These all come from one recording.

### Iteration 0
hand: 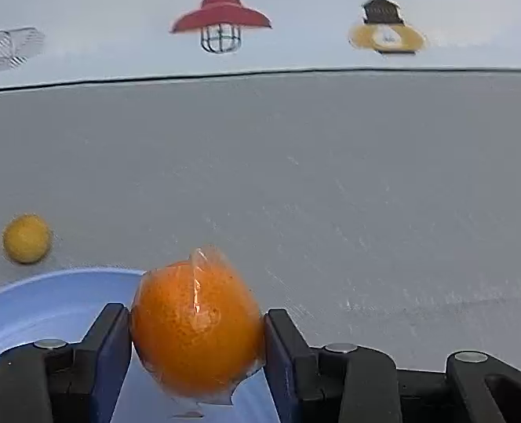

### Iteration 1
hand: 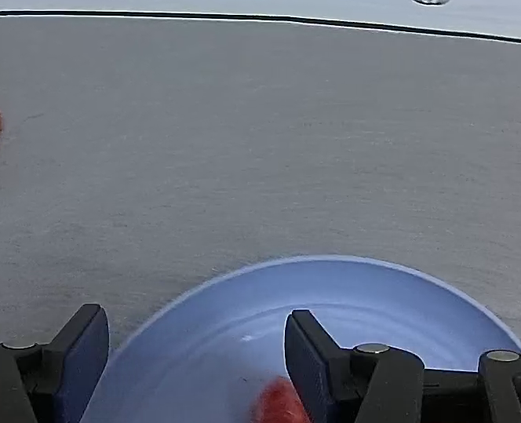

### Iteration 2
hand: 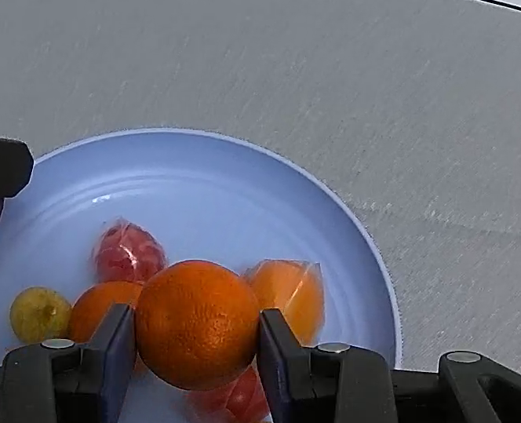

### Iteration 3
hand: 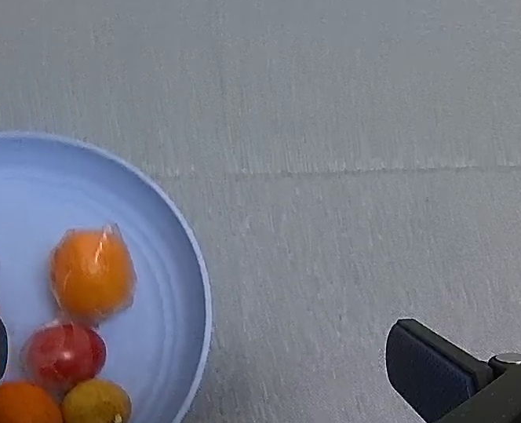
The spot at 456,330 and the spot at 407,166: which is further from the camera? spot at 407,166
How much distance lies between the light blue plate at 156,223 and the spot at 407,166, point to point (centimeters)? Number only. 15.3
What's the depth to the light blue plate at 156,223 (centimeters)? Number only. 27.6
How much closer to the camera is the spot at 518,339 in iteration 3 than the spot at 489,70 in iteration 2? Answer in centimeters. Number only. 9.0
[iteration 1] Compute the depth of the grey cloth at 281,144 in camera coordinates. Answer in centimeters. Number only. 33.2
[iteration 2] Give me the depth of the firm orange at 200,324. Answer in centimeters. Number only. 13.3
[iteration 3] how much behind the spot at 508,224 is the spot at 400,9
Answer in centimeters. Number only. 11.7
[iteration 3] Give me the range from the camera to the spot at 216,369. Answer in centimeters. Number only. 25.5
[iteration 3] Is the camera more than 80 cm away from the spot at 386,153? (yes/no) No.
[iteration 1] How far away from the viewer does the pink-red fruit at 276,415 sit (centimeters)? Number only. 21.3
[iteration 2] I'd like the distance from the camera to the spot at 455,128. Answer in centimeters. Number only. 33.5
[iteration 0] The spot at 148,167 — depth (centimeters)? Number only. 37.3
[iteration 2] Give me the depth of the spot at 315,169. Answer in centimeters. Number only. 31.1
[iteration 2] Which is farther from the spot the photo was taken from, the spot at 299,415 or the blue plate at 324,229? blue plate at 324,229
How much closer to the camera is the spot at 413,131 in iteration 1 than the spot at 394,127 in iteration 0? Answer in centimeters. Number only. 6.0
